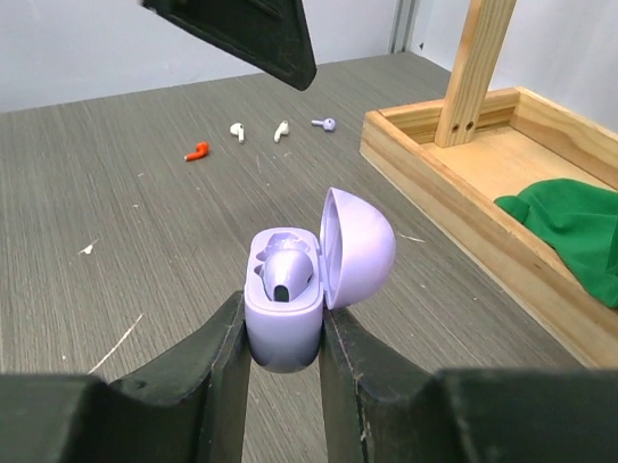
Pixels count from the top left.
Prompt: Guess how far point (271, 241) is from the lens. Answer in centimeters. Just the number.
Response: 13.5

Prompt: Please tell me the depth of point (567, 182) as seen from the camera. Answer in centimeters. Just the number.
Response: 46.3

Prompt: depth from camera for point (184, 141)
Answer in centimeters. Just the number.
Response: 53.3

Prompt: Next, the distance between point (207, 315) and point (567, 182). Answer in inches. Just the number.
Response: 14.9

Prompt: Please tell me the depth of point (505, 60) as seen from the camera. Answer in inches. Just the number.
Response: 27.6

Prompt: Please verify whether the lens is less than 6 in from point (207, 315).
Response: No.

